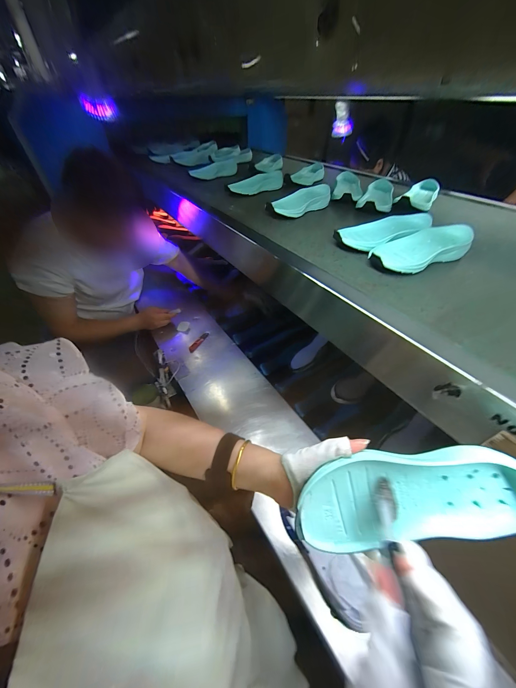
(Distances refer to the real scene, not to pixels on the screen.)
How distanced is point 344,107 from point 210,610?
1664 millimetres

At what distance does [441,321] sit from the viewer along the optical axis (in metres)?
0.344

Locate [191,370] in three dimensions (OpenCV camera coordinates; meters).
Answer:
(-0.220, 0.086, 0.793)

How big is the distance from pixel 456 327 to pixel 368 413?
0.387 metres

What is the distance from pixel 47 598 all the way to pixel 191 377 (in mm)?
651

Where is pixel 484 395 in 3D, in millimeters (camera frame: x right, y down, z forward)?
(247, 56, 262)

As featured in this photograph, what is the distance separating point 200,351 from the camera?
840 mm

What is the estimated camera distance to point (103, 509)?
181 mm

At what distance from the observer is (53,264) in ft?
2.292

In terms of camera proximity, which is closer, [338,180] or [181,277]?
[338,180]

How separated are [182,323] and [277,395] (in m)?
0.463

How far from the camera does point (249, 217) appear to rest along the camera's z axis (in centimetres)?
63.2

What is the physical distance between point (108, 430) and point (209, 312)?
802 mm

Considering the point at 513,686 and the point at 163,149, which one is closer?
the point at 513,686

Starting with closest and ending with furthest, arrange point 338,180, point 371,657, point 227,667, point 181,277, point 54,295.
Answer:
point 371,657
point 227,667
point 54,295
point 338,180
point 181,277

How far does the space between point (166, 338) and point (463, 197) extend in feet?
3.630

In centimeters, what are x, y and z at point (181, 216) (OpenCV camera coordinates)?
(-26.8, -44.6, 84.1)

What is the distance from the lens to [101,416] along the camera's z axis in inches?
8.96

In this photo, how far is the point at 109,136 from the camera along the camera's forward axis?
987 mm

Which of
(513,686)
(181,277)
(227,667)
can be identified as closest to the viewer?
(227,667)

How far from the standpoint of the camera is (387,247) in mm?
470

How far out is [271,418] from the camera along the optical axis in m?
0.675

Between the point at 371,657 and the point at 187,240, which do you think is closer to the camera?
the point at 371,657
